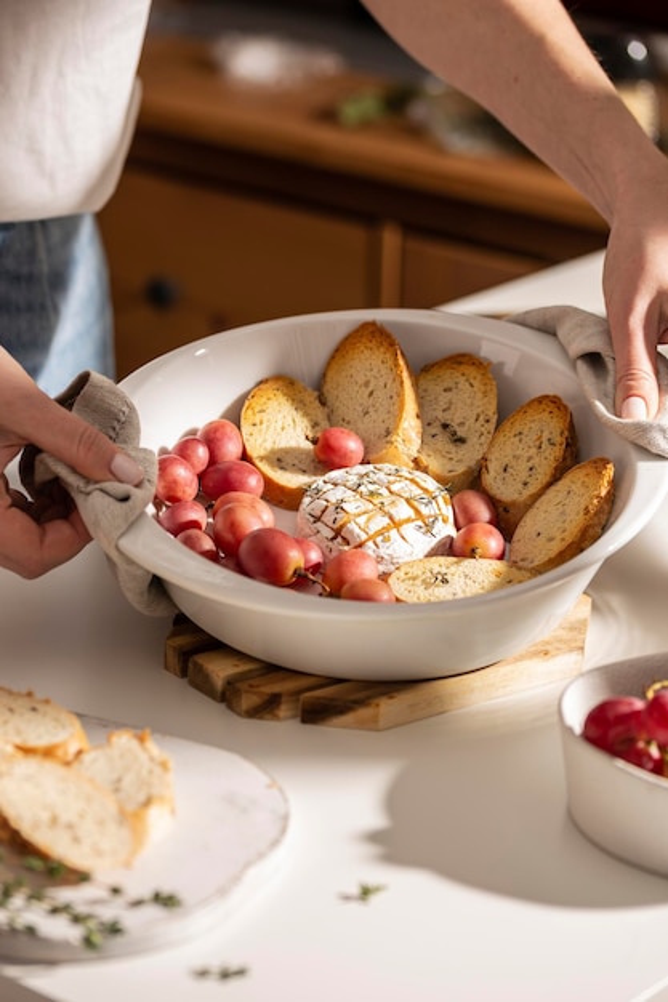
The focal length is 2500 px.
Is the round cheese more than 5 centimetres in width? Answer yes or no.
yes
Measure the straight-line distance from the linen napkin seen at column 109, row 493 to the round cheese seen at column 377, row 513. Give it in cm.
17
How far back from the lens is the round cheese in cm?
152
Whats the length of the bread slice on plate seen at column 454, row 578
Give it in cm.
9
